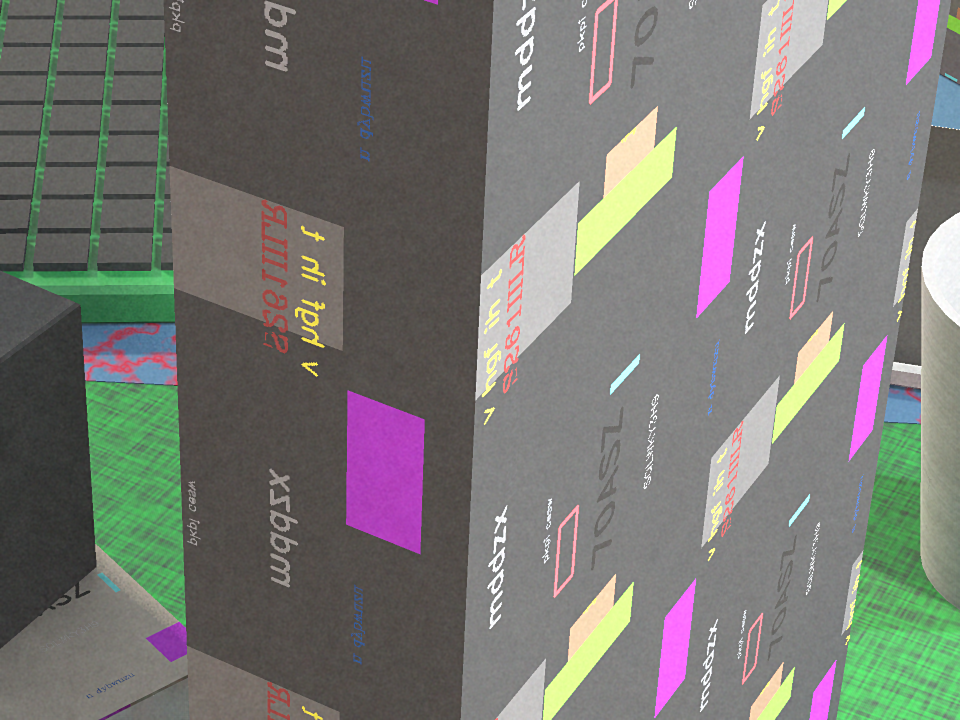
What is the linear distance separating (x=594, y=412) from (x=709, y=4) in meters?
0.069

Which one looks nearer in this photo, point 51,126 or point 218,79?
point 218,79

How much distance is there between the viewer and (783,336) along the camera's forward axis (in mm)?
521

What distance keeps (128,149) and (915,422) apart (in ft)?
0.867

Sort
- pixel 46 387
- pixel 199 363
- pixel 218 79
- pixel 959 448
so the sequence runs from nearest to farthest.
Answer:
1. pixel 218 79
2. pixel 199 363
3. pixel 46 387
4. pixel 959 448

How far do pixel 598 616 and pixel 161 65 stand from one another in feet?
1.519

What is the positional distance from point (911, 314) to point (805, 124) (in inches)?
13.00

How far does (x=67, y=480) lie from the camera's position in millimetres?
640

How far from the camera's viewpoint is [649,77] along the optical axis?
414 mm

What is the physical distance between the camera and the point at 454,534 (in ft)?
1.347

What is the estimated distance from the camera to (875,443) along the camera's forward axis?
0.613m

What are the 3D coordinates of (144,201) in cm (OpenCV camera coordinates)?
(-10.4, -4.9, 83.0)

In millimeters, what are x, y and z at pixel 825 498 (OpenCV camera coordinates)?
(76, 31, 590)

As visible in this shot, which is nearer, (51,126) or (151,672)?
(151,672)

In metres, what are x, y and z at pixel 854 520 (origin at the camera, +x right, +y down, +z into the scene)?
(0.087, 0.037, 0.619)

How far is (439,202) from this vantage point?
0.378 meters

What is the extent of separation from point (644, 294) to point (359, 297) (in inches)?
2.60

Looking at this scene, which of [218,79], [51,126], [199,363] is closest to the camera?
[218,79]

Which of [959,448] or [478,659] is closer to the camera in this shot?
[478,659]

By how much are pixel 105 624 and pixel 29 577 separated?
0.023m

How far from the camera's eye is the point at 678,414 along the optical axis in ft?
1.574

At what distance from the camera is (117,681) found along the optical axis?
634 millimetres

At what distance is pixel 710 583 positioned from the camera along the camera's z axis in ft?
1.746
